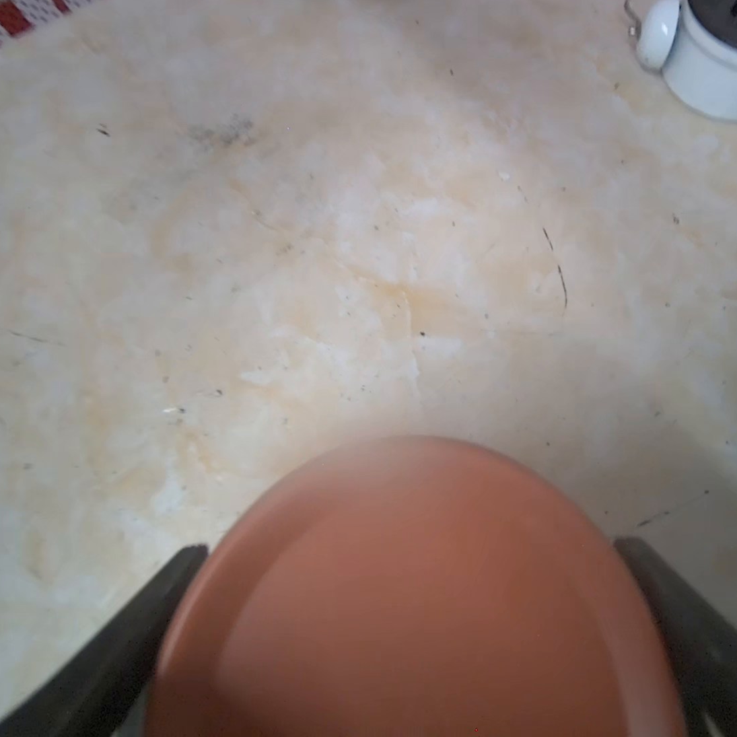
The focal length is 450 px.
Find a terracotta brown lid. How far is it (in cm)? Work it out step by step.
Location: (412, 602)
Edge pixels: (191, 586), (637, 586)
Size in the image = 637 − 191 = 446 px
Real size ≈ 7.6 cm
Depth = focal length × real size / size in the image = 450 × 7.6 / 446 = 7.7 cm
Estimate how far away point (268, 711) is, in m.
0.07
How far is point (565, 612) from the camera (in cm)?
7.5
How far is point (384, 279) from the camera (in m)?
0.26
